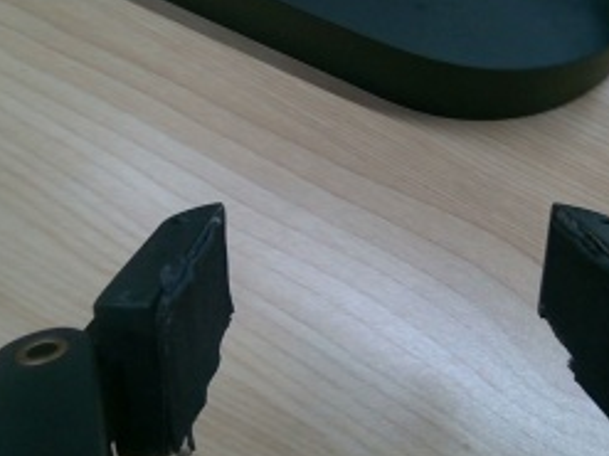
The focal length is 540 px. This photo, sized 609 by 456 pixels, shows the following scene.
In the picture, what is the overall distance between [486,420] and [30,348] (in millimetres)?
133

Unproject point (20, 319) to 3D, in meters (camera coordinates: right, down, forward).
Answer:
(-0.093, 0.030, 0.183)

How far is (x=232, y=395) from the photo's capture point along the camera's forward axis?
16.8 centimetres

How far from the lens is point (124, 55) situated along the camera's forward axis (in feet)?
0.745

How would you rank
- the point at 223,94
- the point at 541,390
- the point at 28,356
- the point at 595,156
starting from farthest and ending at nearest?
the point at 223,94, the point at 595,156, the point at 541,390, the point at 28,356

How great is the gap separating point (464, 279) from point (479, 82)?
0.227ft

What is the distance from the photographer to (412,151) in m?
0.198

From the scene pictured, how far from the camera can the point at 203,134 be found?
20.8 centimetres

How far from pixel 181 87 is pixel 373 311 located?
0.119m

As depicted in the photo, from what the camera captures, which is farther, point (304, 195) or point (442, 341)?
point (304, 195)

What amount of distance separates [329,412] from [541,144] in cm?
12.3

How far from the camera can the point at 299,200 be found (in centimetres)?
19.3

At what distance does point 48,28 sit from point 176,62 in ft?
0.204

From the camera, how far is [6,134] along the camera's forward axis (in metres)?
0.215

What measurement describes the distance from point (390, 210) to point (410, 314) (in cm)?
3.8

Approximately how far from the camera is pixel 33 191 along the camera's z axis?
7.99 inches

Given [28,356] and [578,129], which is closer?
[28,356]

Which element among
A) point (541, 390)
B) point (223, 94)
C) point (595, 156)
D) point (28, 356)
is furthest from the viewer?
point (223, 94)

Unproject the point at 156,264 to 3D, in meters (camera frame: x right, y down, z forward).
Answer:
(-0.021, 0.005, 0.077)

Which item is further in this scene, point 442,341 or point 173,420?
point 442,341

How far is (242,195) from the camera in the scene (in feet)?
0.641

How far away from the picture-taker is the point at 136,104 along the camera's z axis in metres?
0.216

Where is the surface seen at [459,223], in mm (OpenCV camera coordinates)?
(55, -2, 185)
